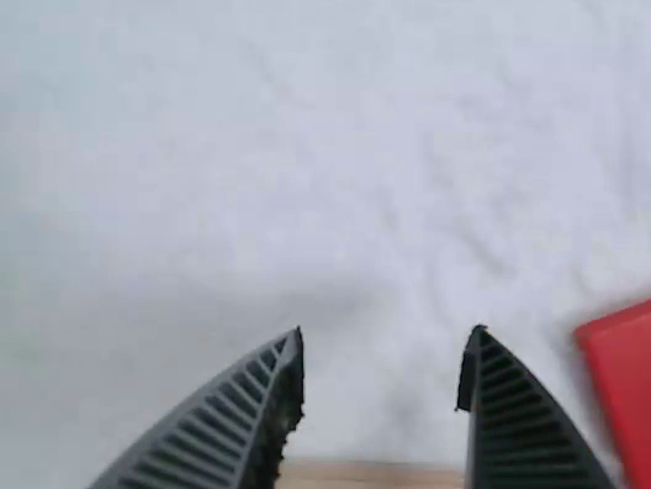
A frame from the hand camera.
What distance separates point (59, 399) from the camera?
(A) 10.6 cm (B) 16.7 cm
(B) 16.7 cm
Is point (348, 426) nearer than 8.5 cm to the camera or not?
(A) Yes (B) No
(B) No
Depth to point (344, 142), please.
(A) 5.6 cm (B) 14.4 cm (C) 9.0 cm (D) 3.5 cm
(B) 14.4 cm
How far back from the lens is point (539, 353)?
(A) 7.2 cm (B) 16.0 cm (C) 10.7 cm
(B) 16.0 cm
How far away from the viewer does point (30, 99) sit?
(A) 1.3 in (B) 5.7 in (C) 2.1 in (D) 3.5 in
(B) 5.7 in
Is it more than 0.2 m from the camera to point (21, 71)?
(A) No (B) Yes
(A) No
